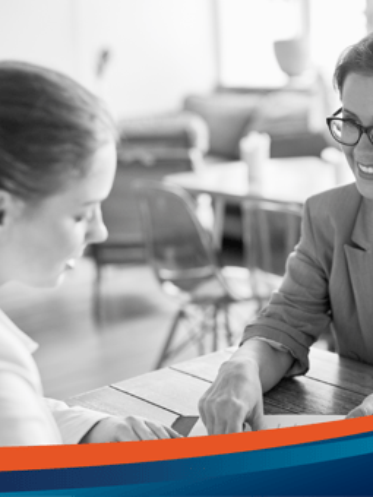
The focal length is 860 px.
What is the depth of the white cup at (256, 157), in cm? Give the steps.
Edge pixels: (256, 131), (253, 189)
Physical span ≈ 24.7 cm
Span in the image = √((256 - 253)² + (189 - 131)²) = 58 px
Depth = focal length · physical span / span in the image = 860 · 24.7 / 58 = 366.2 cm
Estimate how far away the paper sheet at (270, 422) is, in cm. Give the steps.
Edge pixels: (174, 421), (342, 419)
Physical span ≈ 25.2 cm
Span in the image = √((342 - 174)² + (421 - 419)²) = 168 px
Depth = focal length · physical span / span in the image = 860 · 25.2 / 168 = 129.0 cm
